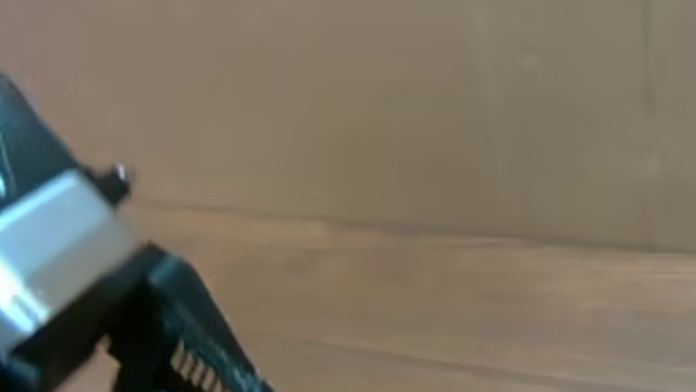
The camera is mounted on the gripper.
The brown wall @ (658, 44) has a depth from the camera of 552 mm.
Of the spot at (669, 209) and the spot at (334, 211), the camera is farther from the spot at (334, 211).
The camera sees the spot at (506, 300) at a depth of 718 mm.
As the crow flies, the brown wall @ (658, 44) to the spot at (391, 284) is 372 mm.
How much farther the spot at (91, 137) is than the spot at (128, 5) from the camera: 201 mm.
